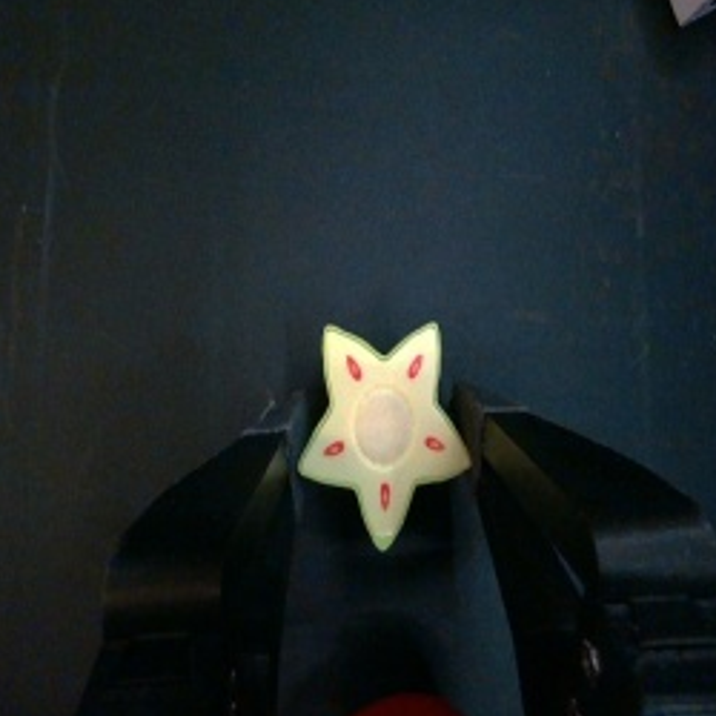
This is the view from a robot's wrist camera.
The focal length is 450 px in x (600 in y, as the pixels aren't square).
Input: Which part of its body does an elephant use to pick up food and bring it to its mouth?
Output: Its trunk
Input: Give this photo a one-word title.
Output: Starfruit
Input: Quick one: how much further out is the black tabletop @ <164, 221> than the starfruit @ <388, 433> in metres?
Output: Close to 0.029 m.
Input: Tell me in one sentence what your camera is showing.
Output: A pale yellow-green, star-shaped slice with red seed-like marks sits between two black gripper fingers over a dark surface.
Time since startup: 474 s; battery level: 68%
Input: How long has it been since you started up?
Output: It has been 474 seconds since I started up.
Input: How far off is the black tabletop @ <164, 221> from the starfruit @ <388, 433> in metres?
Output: roughly 0.093 m
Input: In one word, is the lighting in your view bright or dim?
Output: Dim
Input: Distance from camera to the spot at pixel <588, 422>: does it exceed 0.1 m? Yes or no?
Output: Yes
